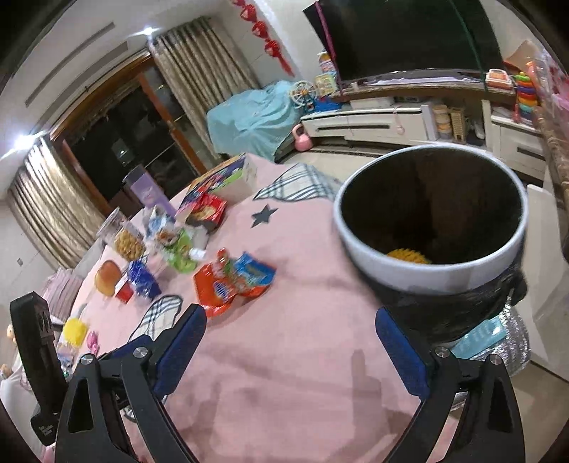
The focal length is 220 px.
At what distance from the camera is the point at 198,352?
0.20 m

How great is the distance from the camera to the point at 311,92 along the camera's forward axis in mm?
1570

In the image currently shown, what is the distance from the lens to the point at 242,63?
2.05 metres

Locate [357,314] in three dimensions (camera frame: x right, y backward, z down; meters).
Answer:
(0.052, -0.155, 0.053)

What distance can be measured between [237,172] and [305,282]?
0.31m

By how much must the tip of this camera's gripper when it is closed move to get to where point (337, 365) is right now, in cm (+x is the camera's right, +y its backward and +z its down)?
(3.3, -0.5, 4.8)

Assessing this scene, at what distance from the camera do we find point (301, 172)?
38.2cm

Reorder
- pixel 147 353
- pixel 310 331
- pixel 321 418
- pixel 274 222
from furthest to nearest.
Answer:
pixel 274 222 → pixel 310 331 → pixel 321 418 → pixel 147 353

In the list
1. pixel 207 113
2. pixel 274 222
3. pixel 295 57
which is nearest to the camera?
pixel 274 222

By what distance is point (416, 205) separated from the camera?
0.885ft

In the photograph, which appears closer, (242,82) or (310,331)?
(310,331)

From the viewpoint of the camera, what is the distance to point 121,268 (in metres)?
0.54

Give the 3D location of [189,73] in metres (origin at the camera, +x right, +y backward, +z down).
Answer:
(-1.186, -1.800, -2.039)

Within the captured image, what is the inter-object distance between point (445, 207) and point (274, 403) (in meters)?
0.31

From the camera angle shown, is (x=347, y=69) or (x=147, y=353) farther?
(x=347, y=69)

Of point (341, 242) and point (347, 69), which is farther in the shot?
point (347, 69)

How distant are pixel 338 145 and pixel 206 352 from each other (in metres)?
1.84

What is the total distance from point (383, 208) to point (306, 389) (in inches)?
9.03

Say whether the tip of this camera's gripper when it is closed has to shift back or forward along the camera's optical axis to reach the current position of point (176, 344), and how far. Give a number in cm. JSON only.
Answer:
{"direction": "back", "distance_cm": 5.3}

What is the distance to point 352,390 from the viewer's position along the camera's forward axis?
0.380 ft

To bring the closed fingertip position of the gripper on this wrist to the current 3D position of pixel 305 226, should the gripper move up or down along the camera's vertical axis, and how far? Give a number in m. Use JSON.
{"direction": "up", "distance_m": 0.059}

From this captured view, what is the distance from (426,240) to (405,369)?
273mm

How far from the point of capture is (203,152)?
2.49m

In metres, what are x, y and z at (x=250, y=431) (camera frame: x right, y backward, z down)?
(-0.029, -0.119, 0.140)

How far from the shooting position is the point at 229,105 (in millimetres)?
1977

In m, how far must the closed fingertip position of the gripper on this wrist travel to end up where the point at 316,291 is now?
0.06

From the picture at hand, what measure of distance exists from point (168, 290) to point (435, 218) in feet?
1.39
